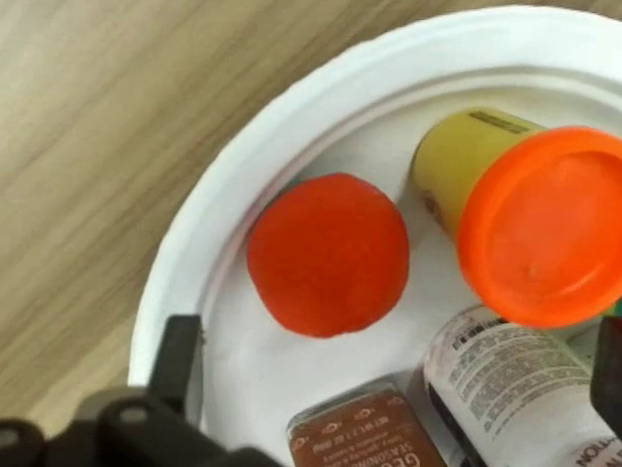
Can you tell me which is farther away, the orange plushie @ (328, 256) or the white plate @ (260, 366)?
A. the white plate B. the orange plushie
A
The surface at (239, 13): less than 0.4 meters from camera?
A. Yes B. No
A
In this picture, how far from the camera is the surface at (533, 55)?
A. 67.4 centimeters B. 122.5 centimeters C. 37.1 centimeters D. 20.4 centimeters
D
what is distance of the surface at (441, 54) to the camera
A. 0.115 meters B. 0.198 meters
B
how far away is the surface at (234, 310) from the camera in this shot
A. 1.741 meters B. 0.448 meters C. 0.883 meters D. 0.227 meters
D
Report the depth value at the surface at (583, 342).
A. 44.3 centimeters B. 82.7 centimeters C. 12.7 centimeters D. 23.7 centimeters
D
